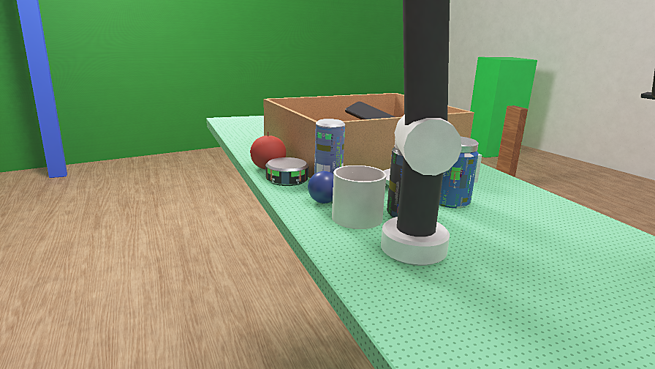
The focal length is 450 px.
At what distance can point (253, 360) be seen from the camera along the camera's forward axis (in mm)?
1329

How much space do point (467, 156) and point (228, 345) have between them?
99.6cm

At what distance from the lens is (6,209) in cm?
226.6

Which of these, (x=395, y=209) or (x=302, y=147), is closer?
(x=395, y=209)

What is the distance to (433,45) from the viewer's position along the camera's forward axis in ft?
1.697

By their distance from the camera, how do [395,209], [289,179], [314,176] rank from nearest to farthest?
[395,209] < [314,176] < [289,179]

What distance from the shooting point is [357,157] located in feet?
2.998

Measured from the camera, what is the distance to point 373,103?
1.241 m

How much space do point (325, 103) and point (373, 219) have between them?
1.794 feet

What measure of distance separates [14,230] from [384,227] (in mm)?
2093

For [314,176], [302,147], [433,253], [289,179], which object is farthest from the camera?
[302,147]

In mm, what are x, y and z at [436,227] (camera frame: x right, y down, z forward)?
(154, 60, 632)

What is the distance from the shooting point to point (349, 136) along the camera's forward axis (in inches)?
34.93

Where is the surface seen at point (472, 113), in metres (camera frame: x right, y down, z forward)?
(0.334, -0.162, 1.028)

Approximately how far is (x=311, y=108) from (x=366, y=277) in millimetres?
675

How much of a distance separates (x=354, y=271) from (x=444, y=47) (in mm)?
296

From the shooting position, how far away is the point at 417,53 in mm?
525

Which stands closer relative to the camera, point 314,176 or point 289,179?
point 314,176

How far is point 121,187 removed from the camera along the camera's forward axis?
2614mm

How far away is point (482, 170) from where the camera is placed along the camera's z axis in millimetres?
1014

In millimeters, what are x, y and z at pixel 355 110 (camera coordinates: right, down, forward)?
(68, -177, 1076)

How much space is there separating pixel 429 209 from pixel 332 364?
0.898 meters
